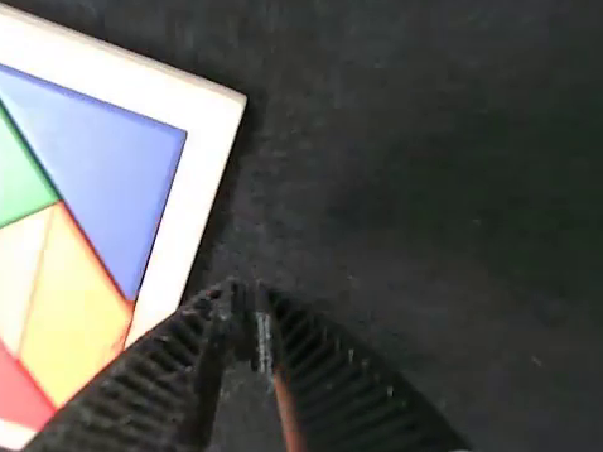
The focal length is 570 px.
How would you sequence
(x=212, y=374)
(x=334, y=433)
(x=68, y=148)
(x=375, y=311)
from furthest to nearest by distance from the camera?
(x=375, y=311)
(x=68, y=148)
(x=212, y=374)
(x=334, y=433)

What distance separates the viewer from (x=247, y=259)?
14.8cm

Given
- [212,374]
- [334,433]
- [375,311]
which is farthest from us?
[375,311]

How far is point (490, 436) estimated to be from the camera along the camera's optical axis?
0.172 metres

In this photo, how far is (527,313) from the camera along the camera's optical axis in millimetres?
156

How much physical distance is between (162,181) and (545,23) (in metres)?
0.093

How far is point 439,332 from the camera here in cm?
15.8

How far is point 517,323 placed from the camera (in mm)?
157

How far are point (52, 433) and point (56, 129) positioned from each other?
0.073m

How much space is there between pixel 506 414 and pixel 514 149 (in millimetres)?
80

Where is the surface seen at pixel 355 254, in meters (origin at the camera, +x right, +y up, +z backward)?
(0.014, -0.007, -0.148)

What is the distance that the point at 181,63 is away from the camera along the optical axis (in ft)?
0.421

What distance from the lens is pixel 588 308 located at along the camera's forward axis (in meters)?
0.156

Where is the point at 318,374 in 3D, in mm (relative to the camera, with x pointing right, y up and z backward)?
(3, -26, -102)

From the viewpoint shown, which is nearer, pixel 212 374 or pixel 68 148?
pixel 212 374

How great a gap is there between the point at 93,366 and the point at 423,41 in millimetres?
120

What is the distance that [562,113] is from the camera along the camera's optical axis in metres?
0.135

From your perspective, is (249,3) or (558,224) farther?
(558,224)

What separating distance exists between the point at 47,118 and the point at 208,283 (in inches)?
2.22

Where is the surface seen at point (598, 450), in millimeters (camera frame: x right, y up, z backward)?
(88, -67, -175)

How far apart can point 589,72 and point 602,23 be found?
0.41 inches

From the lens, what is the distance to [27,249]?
143 millimetres

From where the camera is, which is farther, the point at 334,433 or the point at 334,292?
the point at 334,292
